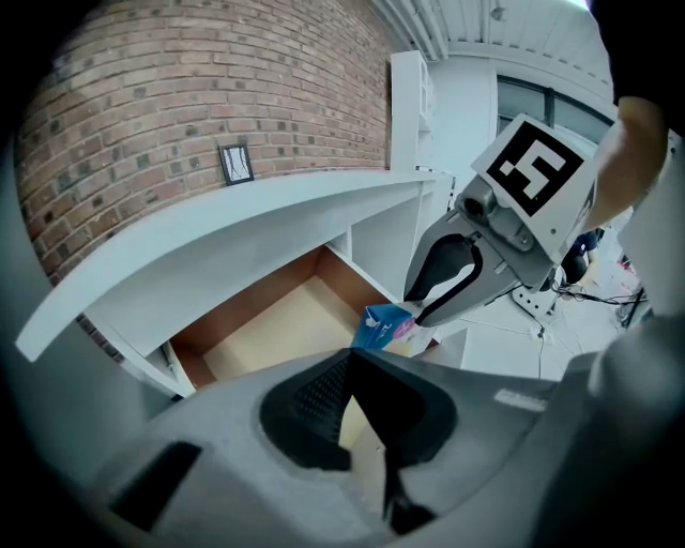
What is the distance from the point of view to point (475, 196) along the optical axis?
3.93 inches

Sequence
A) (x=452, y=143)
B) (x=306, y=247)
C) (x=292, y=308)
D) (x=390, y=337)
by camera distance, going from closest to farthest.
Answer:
(x=390, y=337) < (x=306, y=247) < (x=292, y=308) < (x=452, y=143)

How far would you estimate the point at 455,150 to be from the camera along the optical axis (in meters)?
1.696

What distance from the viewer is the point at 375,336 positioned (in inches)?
5.25

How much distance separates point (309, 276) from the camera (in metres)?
0.353

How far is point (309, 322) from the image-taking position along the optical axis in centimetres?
30.0

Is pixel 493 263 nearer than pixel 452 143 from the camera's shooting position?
Yes

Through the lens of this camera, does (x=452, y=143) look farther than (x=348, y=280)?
Yes

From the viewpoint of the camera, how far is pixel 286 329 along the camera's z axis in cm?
27.7

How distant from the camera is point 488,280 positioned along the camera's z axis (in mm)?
110

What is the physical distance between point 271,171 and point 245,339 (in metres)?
0.683

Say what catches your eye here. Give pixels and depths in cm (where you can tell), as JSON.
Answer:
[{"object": "box", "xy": [384, 325], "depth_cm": 13.2}, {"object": "brick wall", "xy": [194, 95]}, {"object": "drawer", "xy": [268, 328], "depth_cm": 26.6}]

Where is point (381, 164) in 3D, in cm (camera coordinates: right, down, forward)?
(31.8, -99.2, 133.9)

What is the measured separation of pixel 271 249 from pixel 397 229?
69.5 centimetres

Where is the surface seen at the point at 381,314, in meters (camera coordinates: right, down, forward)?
(0.029, 0.037, 0.134)

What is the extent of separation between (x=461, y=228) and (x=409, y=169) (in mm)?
1522

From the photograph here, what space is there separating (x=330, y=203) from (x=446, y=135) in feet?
8.761

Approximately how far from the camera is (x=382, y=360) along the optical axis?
0.092 metres
